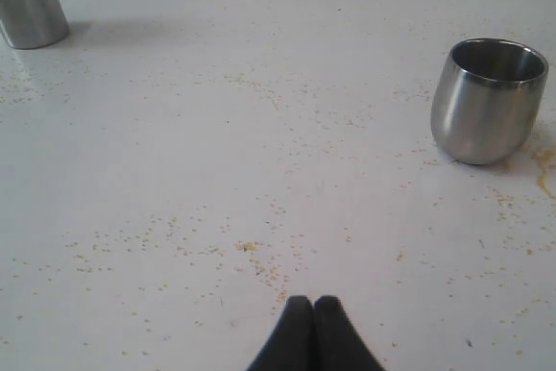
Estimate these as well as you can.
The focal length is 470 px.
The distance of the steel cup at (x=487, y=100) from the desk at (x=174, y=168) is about 233 mm.
